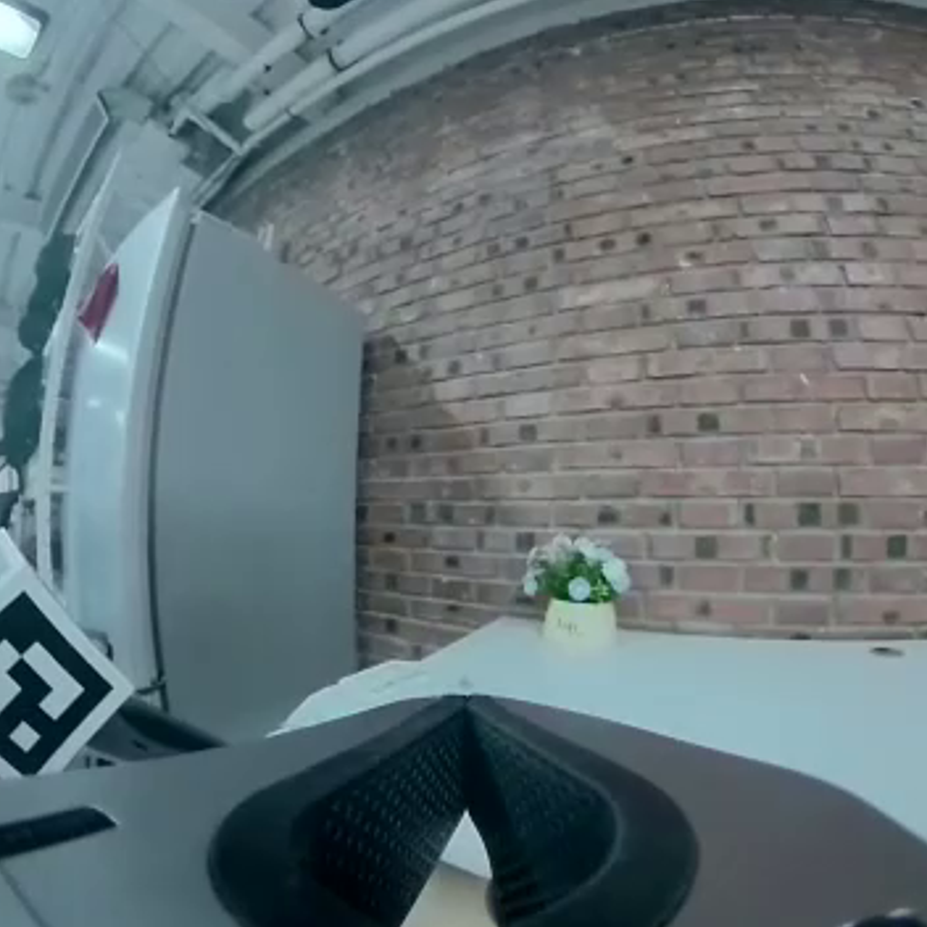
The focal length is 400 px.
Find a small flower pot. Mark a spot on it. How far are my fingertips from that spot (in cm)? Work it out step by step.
Where the fingertips would meet: at (461, 680), depth ~ 10.7 cm
Small flower pot: at (570, 622), depth ~ 63.0 cm
Ahead = object depth - fingertip depth = 63.0 - 10.7 = 52.3 cm
Right of the fingertips ~ 14.5 cm
Down from the fingertips ~ 16.0 cm
Distance = sqrt(ahead**2 + right**2 + down**2) = sqrt(52.3**2 + 14.5**2 + 16.0**2) = 56.6 cm
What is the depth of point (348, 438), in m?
0.891
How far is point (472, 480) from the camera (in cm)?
86.4
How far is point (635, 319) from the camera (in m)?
0.721
